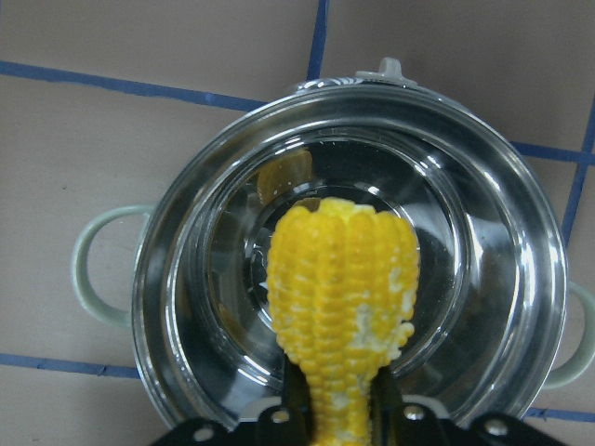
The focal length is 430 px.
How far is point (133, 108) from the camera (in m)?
0.340
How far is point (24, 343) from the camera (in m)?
0.378
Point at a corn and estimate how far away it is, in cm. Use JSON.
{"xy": [344, 271], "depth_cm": 12.9}
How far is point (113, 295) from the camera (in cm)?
37.4
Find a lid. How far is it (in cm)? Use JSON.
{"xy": [393, 146], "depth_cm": 28.6}
